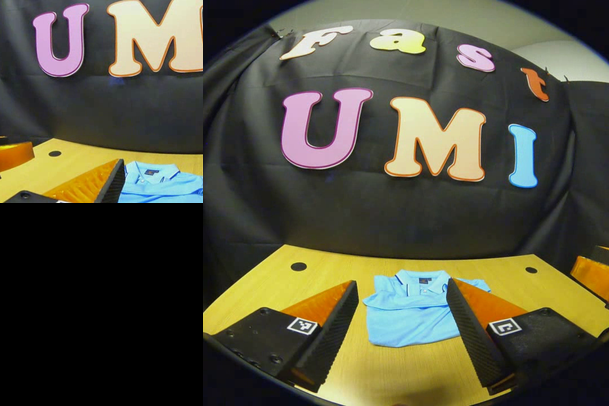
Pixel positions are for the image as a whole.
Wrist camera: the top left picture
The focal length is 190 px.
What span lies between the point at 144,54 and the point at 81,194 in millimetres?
554

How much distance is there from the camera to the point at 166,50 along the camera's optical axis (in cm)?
54.5

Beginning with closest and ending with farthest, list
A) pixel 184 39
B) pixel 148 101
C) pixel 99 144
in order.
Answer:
pixel 184 39
pixel 148 101
pixel 99 144

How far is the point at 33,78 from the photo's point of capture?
73.5cm

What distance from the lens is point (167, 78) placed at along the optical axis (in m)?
0.560

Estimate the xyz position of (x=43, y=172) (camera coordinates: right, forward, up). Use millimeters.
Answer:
(-213, 562, -267)

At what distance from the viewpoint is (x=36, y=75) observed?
2.398 feet

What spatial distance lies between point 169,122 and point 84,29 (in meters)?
0.492

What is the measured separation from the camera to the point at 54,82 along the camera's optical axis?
2.388 ft

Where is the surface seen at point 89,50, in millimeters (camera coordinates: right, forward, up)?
(-52, 664, 211)

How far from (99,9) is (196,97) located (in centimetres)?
50.8

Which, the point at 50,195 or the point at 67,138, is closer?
the point at 50,195

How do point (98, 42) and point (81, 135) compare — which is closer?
point (98, 42)

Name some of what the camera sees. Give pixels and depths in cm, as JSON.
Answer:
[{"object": "black cloth wall", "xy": [168, 109], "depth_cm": 58.3}]

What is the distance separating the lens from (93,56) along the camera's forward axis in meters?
0.663

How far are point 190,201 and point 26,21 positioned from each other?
0.899 m

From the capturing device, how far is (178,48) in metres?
0.527

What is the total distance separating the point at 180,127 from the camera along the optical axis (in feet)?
1.902
